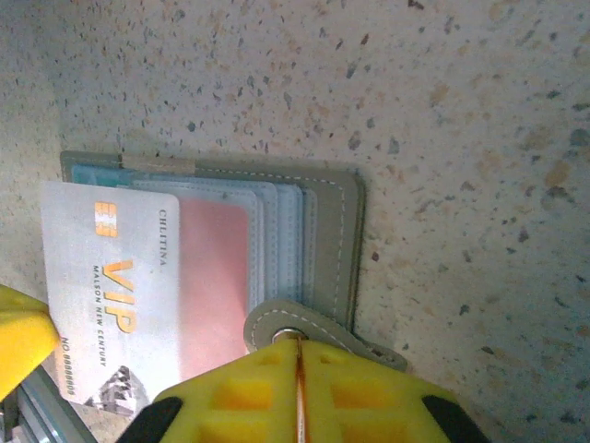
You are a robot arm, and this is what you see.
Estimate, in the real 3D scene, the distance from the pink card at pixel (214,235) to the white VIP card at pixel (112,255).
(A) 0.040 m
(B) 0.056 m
A
